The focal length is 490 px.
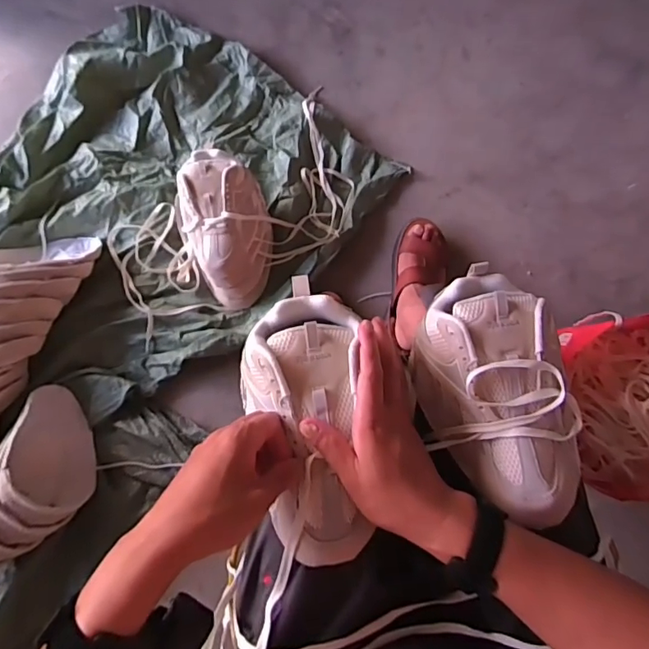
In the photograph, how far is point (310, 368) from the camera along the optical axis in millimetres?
443

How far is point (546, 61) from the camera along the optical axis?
42.14 inches

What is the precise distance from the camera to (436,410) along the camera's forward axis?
47.9 cm

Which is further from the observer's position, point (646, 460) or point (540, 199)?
point (540, 199)

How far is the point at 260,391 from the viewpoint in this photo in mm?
456

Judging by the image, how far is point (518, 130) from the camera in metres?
1.058

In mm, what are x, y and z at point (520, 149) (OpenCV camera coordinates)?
(448, -399, 1039)

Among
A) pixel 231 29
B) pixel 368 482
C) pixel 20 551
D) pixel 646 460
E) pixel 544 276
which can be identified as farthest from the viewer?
pixel 231 29

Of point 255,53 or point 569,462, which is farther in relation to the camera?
point 255,53

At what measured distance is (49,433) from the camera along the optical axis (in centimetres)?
89.3

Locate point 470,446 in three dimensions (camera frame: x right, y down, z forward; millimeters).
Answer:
(136, 109, 456)

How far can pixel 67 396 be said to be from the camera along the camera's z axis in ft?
3.120

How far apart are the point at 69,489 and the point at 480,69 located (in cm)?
119.3

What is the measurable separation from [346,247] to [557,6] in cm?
82.4

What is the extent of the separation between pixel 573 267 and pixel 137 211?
0.900 metres

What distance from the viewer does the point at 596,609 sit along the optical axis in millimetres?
353

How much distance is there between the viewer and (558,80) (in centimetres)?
105.3

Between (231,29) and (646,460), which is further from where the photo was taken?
(231,29)

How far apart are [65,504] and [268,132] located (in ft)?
2.565

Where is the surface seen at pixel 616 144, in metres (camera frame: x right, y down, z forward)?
(0.654, -0.403, 0.997)

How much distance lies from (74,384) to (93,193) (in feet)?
1.215

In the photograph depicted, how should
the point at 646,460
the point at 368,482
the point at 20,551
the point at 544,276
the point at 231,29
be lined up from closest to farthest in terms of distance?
the point at 368,482 < the point at 646,460 < the point at 20,551 < the point at 544,276 < the point at 231,29

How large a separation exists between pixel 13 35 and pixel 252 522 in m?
1.295
